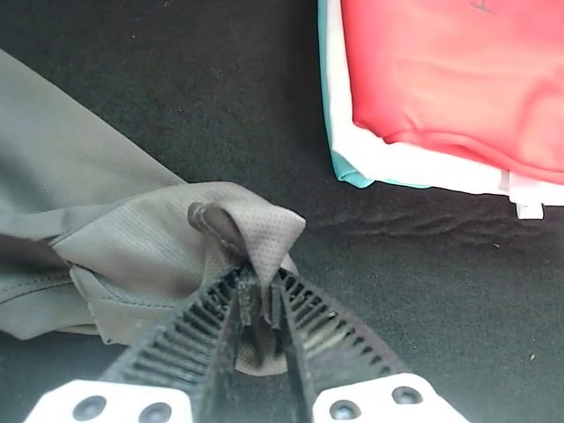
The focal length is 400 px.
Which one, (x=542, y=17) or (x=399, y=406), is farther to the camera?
(x=542, y=17)

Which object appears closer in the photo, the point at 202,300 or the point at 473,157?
the point at 202,300

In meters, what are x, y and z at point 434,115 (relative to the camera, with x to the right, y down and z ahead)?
(0.060, -0.034, 0.154)

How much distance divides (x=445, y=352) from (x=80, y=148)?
0.669ft

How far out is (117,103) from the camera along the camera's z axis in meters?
0.213

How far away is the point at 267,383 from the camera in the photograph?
7.52 inches

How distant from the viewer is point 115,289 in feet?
0.513

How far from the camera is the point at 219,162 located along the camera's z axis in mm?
212

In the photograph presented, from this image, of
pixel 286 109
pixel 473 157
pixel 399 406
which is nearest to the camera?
pixel 399 406

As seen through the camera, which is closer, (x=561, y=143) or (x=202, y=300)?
(x=202, y=300)

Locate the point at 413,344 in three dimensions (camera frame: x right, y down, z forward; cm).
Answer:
(6.9, 7.0, 20.4)

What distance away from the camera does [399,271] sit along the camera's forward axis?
211mm

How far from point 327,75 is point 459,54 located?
6.2 centimetres

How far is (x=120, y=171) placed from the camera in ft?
0.606

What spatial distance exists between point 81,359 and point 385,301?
0.487ft

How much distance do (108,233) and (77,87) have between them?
104 millimetres

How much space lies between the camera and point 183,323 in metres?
0.098

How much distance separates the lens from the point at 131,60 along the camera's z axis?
0.219 metres

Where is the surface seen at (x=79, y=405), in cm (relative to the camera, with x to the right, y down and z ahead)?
(-3.6, 3.6, 7.2)

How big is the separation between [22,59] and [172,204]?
138mm

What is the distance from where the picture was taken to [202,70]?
222 millimetres

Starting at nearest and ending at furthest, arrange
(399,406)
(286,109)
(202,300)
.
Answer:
(399,406) < (202,300) < (286,109)
